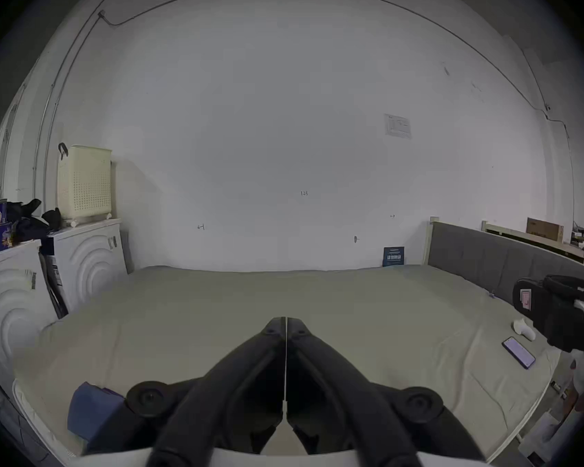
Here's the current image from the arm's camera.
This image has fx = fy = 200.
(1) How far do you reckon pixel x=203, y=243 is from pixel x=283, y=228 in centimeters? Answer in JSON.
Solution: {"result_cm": 51.3}
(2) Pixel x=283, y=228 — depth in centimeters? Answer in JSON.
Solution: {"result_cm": 116.4}
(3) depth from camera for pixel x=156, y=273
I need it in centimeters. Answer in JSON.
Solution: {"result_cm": 100.0}
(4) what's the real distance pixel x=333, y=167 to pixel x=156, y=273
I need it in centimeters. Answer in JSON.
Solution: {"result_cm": 126.3}
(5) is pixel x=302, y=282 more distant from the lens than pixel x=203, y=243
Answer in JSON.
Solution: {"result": false}
